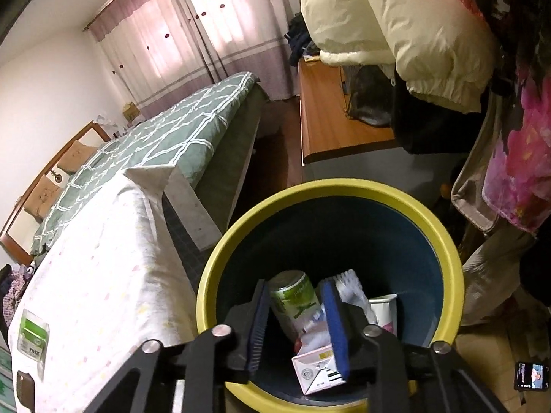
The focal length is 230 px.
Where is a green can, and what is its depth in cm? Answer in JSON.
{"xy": [292, 296], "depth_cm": 27.0}
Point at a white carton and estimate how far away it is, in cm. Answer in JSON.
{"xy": [317, 372], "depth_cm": 18.3}
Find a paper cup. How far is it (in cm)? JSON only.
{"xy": [383, 308], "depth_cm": 27.1}
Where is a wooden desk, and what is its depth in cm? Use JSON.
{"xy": [328, 110], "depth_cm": 67.4}
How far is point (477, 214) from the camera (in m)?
0.214
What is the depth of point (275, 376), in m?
0.194
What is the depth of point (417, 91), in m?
0.172
